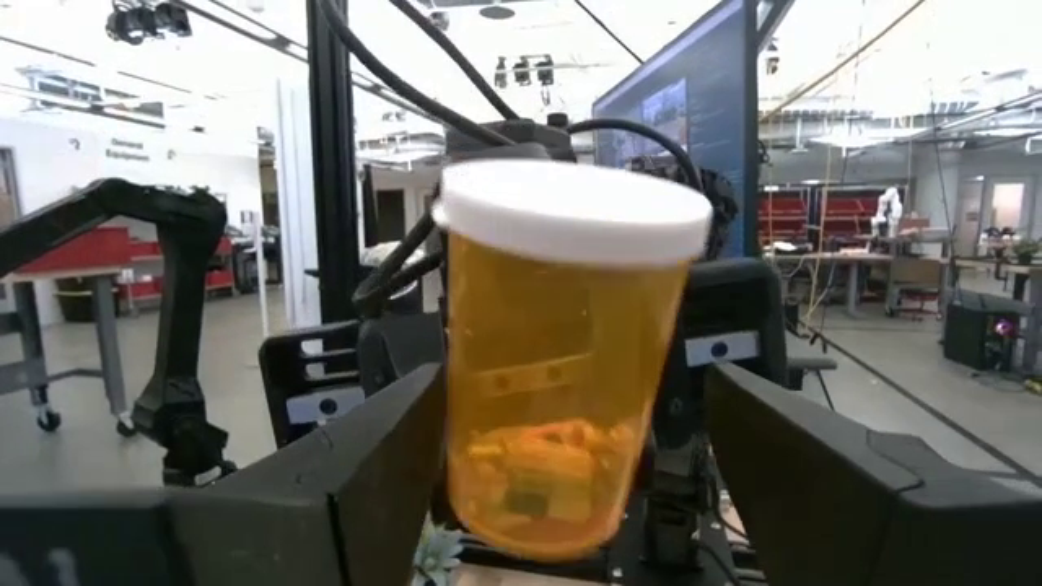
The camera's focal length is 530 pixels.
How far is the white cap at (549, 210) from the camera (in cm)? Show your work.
True span ≈ 4.4 cm
Opposite edges: (439, 200), (708, 226)
Span in the image = √((708 − 439)² + (226 − 200)²) = 270 px
Distance = focal length × true span ÷ span in the image = 530 × 4.4 ÷ 270 = 8.6 cm
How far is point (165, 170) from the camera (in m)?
4.64
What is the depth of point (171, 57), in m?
4.43
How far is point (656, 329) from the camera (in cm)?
8.9
